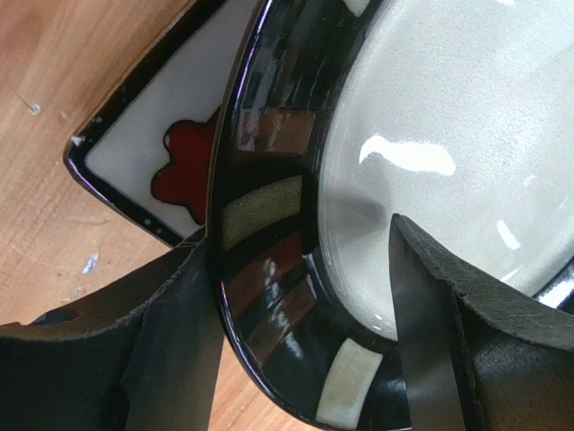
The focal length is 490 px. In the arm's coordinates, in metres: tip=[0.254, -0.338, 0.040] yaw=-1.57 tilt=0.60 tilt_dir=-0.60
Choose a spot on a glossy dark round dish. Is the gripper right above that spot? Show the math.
Glossy dark round dish: pixel (296, 336)
Going straight down, the gripper lands at: (312, 227)
Gap right in the image ≈ -0.011 m
Gap up in the image ≈ -0.025 m
Image right, in the arm's axes = (cos(yaw), sin(yaw)) = (cos(-1.57), sin(-1.57)) = (0.001, -1.000)
Image up, in the arm's axes = (-sin(yaw), cos(yaw)) = (1.000, 0.001)
Move = gap right × image right + gap up × image up = -0.011 × (0.001, -1.000) + (-0.025) × (1.000, 0.001) = (-0.025, 0.011) m
Goal = tip + move = (0.254, -0.338) + (-0.025, 0.011) = (0.229, -0.327) m
Distance to move = √((-0.025)² + 0.011²) = 0.027 m
Lined up (within 0.02 m)? 0.027 ≥ 0.02, so no
